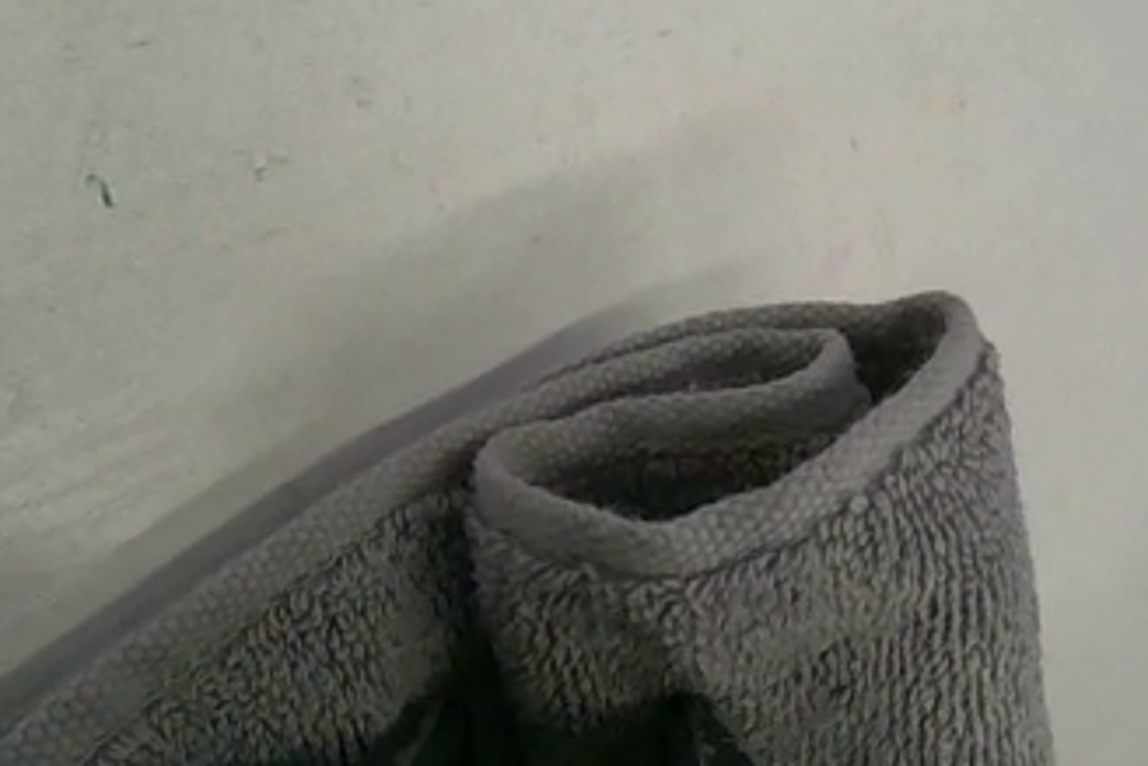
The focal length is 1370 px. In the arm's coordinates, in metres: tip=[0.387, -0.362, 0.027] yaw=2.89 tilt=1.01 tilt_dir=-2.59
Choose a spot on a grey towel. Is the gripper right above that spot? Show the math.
Grey towel: at (754, 512)
Where the gripper would land: (566, 712)
Offset right in the image ≈ 0.009 m
Offset up in the image ≈ 0.023 m
Image right, in the arm's axes = (cos(yaw), sin(yaw)) = (cos(2.89), sin(2.89)) = (-0.969, 0.249)
Image up, in the arm's axes = (-sin(yaw), cos(yaw)) = (-0.249, -0.969)
Move = offset right · image right + offset up · image up = 0.009 · (-0.969, 0.249) + 0.023 · (-0.249, -0.969) = (-0.014, -0.020) m
Target = tip + move = (0.387, -0.362) + (-0.014, -0.020) = (0.373, -0.382) m
Distance to move = √((-0.014)² + (-0.020)²) = 0.024 m
Lined up (within 0.02 m)? 0.024 ≥ 0.02, so no
